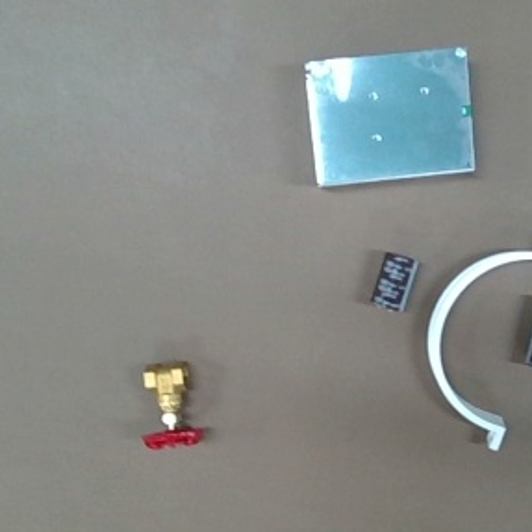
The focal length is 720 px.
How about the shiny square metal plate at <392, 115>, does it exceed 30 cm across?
No

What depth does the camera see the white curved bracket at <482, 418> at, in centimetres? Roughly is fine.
65 cm

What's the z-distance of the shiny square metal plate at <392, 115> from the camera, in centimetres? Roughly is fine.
58 cm

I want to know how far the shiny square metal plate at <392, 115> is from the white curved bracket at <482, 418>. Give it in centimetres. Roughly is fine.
28 cm

